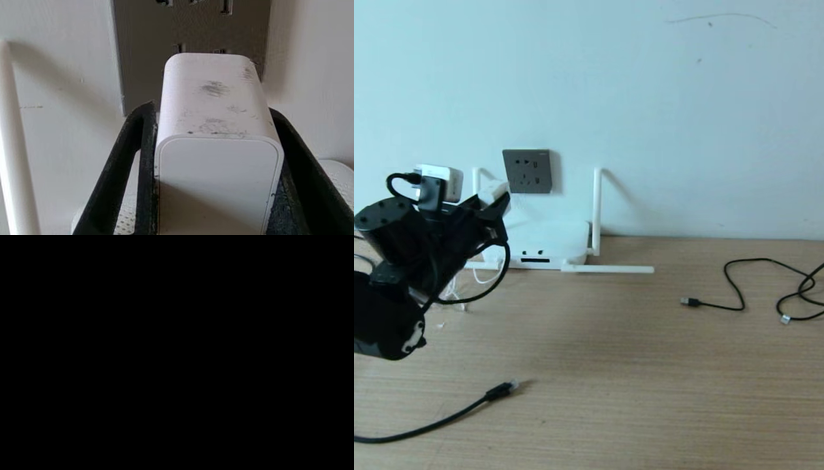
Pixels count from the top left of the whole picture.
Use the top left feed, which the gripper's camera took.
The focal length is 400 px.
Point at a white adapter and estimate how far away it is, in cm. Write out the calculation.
Pixel: (217, 164)
Opposite edges: (156, 177), (279, 177)
Size in pixels = 279 - 156 = 123 px
Real size ≈ 2.9 cm
Distance from the camera = focal length × real size / size in pixels = 400 × 2.9 / 123 = 9.4 cm
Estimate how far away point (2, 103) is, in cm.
19.7
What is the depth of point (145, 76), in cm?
22.3
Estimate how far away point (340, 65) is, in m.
0.261
